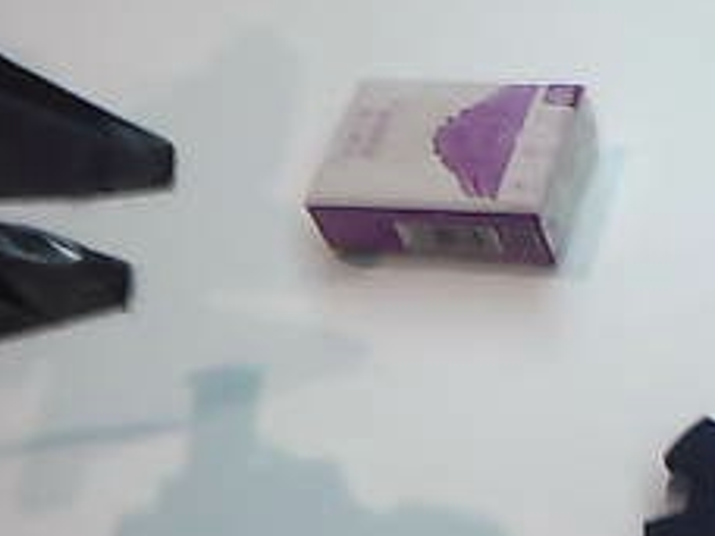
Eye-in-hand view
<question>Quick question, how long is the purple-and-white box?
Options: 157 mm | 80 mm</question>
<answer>80 mm</answer>
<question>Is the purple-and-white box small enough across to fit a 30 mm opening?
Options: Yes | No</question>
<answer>No</answer>
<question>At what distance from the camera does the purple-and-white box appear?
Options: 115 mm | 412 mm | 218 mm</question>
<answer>412 mm</answer>
